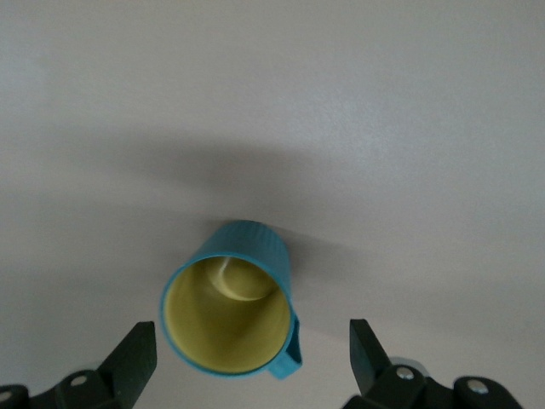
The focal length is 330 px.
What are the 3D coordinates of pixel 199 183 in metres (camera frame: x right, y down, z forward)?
(-0.061, -0.018, 0.270)

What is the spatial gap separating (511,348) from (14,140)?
461 mm

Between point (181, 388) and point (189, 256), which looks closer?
point (189, 256)

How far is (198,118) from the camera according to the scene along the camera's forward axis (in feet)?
0.852

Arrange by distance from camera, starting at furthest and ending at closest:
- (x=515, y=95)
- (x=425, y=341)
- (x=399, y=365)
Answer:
(x=425, y=341) → (x=515, y=95) → (x=399, y=365)

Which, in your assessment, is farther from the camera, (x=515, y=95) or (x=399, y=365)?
(x=515, y=95)

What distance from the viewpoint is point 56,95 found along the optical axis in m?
0.259

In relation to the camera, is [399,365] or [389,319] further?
[389,319]

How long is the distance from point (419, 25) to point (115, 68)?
0.765ft

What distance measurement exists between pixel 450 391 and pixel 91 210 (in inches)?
10.97

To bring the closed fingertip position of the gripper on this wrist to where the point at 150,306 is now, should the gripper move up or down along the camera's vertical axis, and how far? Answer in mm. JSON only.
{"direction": "down", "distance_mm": 30}

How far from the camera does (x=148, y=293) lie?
0.952 feet

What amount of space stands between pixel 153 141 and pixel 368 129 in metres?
0.171

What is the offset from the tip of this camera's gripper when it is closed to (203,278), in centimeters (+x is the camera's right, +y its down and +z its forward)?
(-4.8, 0.0, 10.8)

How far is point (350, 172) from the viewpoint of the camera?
10.41 inches

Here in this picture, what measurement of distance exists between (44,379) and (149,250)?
6.71 inches

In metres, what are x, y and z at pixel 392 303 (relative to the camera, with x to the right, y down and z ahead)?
(0.102, 0.085, 0.285)

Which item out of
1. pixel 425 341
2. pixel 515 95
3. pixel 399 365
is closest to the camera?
pixel 399 365

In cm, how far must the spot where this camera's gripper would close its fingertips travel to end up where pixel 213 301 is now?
11.1

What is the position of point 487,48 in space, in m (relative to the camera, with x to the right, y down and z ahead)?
(0.159, -0.117, 0.243)

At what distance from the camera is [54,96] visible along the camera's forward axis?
0.260 meters

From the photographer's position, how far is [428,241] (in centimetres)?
27.3

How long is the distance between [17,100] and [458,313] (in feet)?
1.337

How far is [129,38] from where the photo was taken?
25.0 cm

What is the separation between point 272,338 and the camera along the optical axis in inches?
8.58

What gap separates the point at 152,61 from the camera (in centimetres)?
25.3

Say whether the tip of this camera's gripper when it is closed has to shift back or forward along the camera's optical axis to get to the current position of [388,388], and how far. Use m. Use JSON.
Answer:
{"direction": "back", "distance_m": 0.067}
